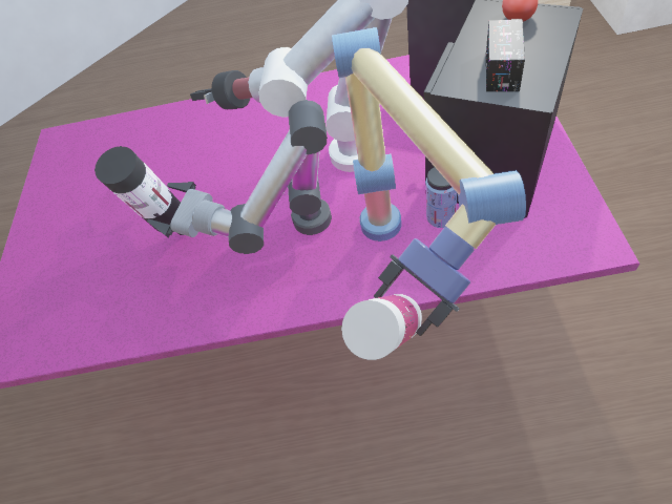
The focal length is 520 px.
Q1. From this vantage point, how far off is pixel [267, 271], in centimeters? Leave out the unit.
A1. 122.8

Q2. Find which of the jar @ [439, 200] and pixel [412, 260] lies farther from the camera.
A2. jar @ [439, 200]

Q3. Does the camera see pixel [503, 401] at a greater distance than pixel [268, 210]? Return a boolean.
A3. true

Q4. With the box @ [504, 56] as zero, what's the depth of pixel [432, 207], in centimeters? Leave out the unit.
A4. 22.4

Q5. Need to know the nearer one: the bottle @ [137, 185] or pixel [354, 485].
A5. bottle @ [137, 185]

Q6. Please verify whether the lens is less than 380 centimeters from pixel [25, 393]. Return a boolean.
A6. true

Q7. What distance is there between pixel [267, 271] and the jar @ [439, 200], in centimeters? Leave out the unit.
A7. 43.3

